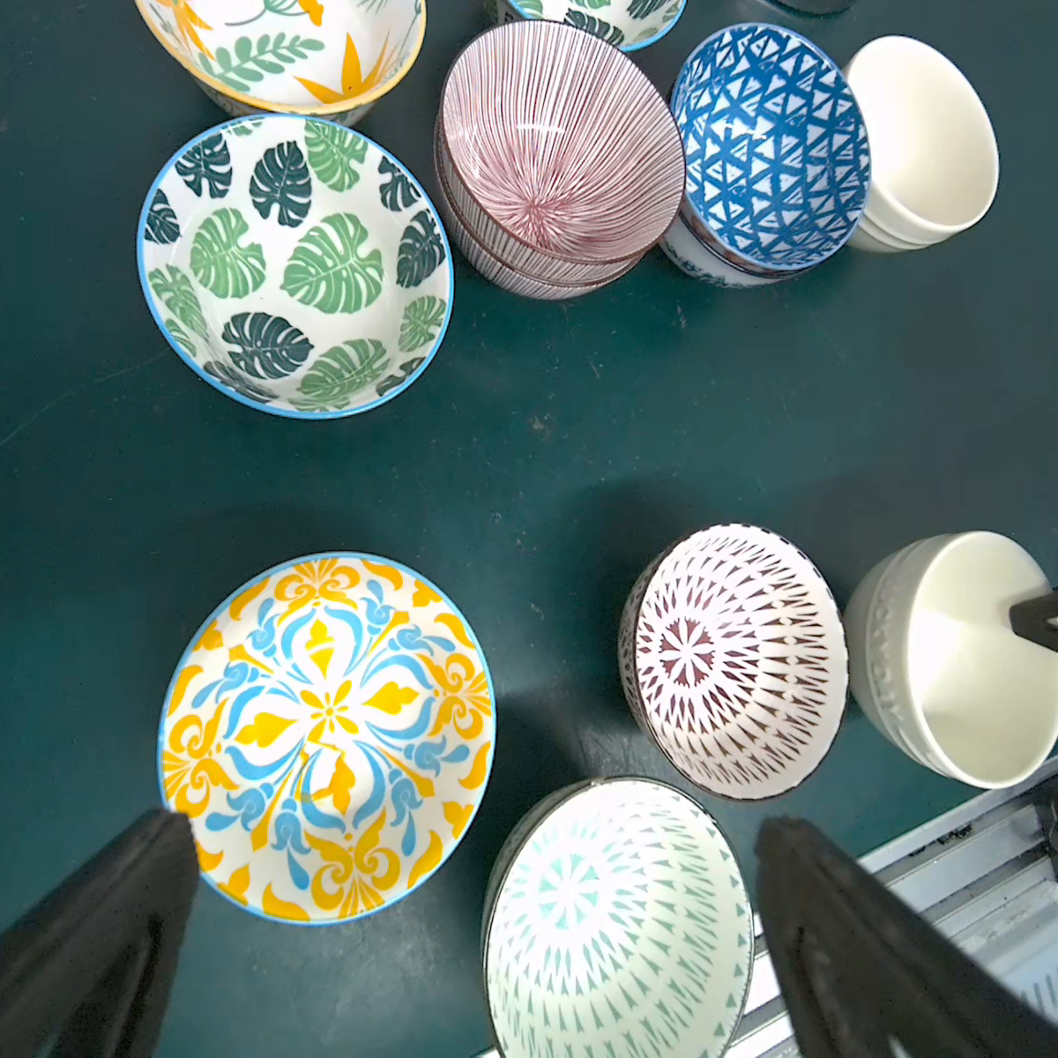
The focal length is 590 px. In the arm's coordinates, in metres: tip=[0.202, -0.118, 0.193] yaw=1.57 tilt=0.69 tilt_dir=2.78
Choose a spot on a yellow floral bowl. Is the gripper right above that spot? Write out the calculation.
Yellow floral bowl: at (323, 733)
Where the gripper would land: (363, 704)
Offset right in the image ≈ -0.017 m
Offset up in the image ≈ -0.011 m
Image right, in the arm's axes = (cos(yaw), sin(yaw)) = (cos(1.57), sin(1.57)) = (0.001, 1.000)
Image up, in the arm's axes = (-sin(yaw), cos(yaw)) = (-1.000, 0.001)
Move = offset right × image right + offset up × image up = -0.017 × (0.001, 1.000) + (-0.011) × (-1.000, 0.001) = (0.011, -0.017) m
Target = tip + move = (0.202, -0.118) + (0.011, -0.017) = (0.213, -0.135) m
Distance to move = √(0.011² + (-0.017)²) = 0.02025 m
Lined up (within 0.02 m)? 0.02025 ≥ 0.02, so no
